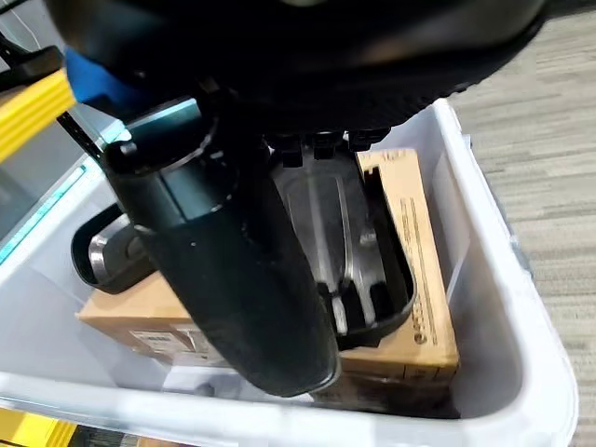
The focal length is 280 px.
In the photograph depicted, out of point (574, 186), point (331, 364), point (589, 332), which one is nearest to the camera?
point (331, 364)

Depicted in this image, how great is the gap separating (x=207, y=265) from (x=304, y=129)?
0.129 ft

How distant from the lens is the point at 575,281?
0.672 metres

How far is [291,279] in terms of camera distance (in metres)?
0.076

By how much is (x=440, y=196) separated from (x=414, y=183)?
0.032m

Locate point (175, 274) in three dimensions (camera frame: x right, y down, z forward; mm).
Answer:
(-28, 10, 66)

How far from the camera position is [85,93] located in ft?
0.173

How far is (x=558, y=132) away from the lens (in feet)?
3.367

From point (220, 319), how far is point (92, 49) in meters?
0.060

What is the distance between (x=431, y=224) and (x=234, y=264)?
0.939 ft

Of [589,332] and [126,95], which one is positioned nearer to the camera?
[126,95]

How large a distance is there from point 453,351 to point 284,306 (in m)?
0.182

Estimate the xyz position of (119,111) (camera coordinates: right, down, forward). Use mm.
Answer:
(-35, -24, 56)

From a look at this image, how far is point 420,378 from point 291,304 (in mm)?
191

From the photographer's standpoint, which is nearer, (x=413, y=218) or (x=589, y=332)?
(x=413, y=218)

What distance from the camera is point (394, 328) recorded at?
0.654 ft

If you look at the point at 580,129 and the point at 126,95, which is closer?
the point at 126,95

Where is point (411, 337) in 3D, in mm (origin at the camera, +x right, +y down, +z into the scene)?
(85, 78, 211)

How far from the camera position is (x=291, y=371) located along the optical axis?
0.286ft

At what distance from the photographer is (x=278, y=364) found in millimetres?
84

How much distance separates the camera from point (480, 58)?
0.047 meters

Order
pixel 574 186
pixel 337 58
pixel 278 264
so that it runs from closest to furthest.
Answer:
pixel 337 58, pixel 278 264, pixel 574 186

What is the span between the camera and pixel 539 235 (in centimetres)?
77.9
